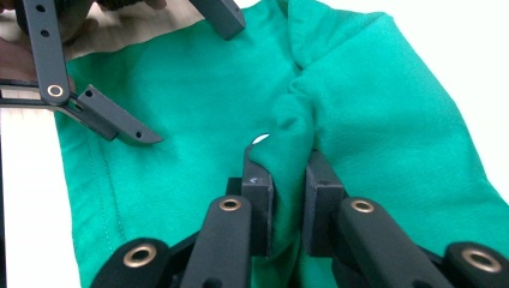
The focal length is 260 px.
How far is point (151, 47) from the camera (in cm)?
18.1
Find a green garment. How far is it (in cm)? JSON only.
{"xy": [318, 81], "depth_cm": 11.9}
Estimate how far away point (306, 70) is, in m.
0.140
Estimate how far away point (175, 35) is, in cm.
18.7
